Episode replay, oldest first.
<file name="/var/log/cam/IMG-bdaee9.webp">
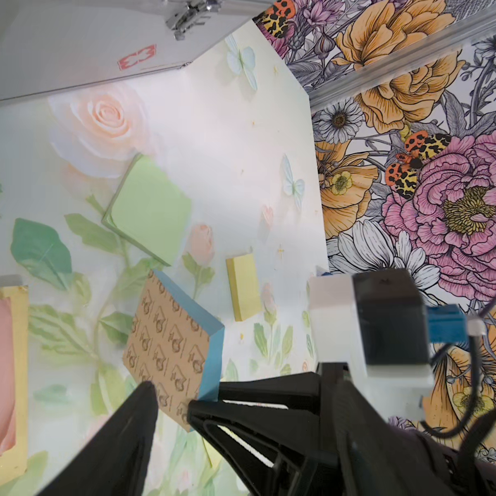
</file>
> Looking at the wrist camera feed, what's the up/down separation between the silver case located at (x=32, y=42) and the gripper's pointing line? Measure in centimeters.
10.7 centimetres up
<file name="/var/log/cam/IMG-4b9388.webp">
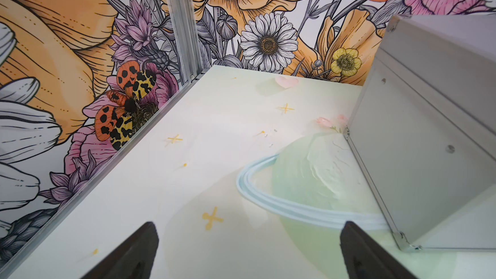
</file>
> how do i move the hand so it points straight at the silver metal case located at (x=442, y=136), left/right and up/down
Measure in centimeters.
15.3 centimetres right, then 1.1 centimetres up
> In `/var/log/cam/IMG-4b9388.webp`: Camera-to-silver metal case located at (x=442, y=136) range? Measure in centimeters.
roughly 15.2 centimetres
